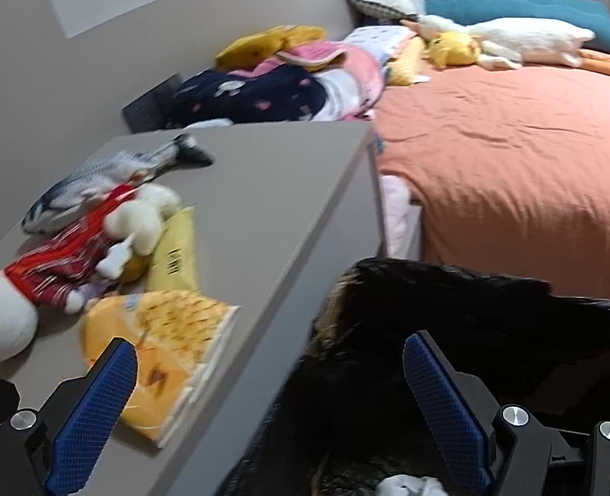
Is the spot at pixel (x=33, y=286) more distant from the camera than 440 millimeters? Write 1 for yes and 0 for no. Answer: 0
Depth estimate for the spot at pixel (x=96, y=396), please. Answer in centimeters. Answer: 8.1 centimeters
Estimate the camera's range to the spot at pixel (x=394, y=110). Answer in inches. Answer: 41.1 inches
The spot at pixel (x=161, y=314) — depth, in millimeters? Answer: 227 millimeters
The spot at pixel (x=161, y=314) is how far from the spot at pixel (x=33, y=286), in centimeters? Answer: 14.1 centimeters
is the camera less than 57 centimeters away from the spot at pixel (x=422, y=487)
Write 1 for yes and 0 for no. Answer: 1
